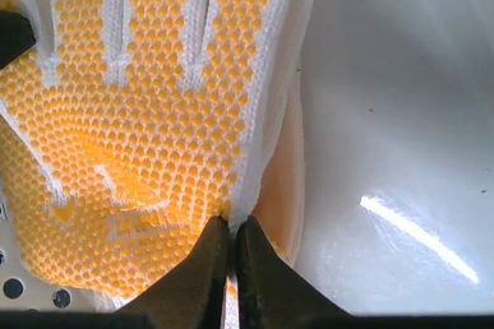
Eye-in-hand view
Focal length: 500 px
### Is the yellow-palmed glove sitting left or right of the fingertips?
left

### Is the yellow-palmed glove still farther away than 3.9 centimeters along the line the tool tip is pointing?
no

